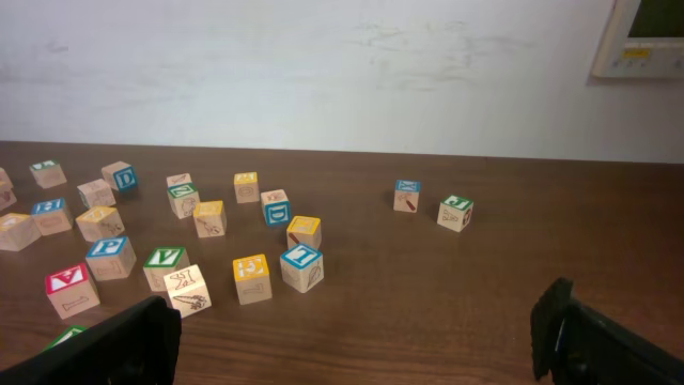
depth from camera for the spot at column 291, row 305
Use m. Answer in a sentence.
From where the picture was taken, the spot at column 291, row 305 is about 0.318 m away.
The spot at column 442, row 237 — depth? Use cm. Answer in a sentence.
Along the camera's viewing axis, the spot at column 442, row 237 is 40.6 cm out.
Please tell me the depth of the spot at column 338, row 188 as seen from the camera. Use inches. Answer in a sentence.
The spot at column 338, row 188 is at a depth of 20.1 in.
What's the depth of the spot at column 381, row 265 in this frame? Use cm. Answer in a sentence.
From the viewpoint of this photo, the spot at column 381, row 265 is 36.4 cm away.
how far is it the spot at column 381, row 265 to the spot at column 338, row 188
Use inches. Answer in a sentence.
The spot at column 381, row 265 and the spot at column 338, row 188 are 6.9 in apart.
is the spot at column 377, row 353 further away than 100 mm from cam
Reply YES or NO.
YES
